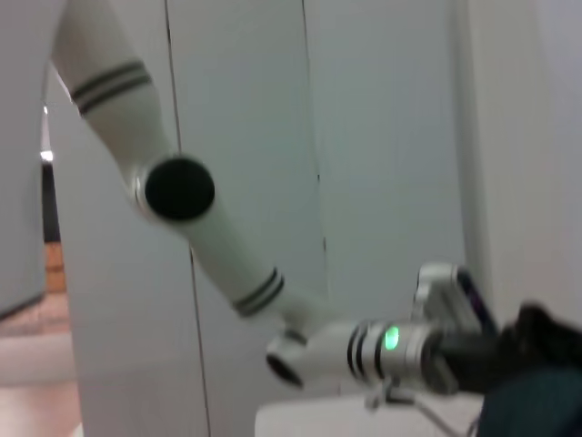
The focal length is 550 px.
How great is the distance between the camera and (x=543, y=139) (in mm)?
1063

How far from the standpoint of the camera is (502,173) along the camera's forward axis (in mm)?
1284

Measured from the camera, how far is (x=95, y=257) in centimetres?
164.9

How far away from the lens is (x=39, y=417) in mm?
2281

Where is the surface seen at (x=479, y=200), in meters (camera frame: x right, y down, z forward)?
(0.484, -0.053, 1.466)

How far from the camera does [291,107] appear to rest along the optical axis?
157.4 centimetres

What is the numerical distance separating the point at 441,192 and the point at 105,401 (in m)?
1.155

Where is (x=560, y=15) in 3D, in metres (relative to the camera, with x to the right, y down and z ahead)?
(0.453, -0.353, 0.954)

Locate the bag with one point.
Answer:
(536, 405)

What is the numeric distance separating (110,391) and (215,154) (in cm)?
77.2

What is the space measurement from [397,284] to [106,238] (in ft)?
2.827

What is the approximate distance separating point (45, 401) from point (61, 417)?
157 millimetres

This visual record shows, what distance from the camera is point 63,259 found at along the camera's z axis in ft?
5.416

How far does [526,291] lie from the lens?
1.208m

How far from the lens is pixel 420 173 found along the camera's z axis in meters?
1.504
